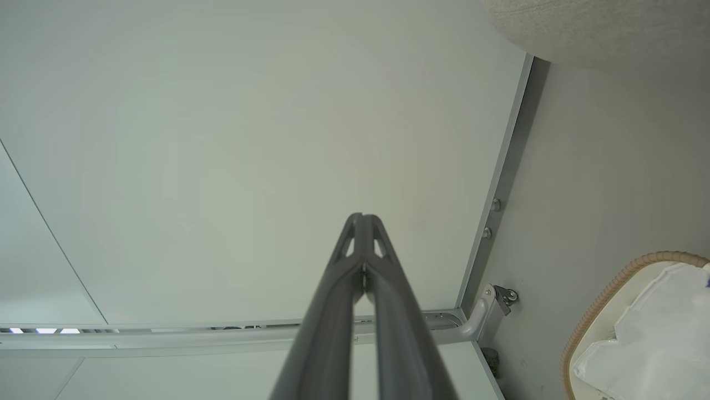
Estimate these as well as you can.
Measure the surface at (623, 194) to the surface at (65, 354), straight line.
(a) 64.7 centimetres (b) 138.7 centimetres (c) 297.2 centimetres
b

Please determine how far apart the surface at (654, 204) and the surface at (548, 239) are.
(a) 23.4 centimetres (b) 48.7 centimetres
a

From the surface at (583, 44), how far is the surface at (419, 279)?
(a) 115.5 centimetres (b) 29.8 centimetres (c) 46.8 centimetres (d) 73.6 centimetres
d

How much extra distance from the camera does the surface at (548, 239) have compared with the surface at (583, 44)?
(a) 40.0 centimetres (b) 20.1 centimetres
a

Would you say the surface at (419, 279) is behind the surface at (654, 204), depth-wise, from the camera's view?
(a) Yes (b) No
a

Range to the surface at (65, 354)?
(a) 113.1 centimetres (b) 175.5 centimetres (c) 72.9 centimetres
c

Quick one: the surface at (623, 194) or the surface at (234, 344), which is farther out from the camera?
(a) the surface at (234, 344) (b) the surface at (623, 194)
a

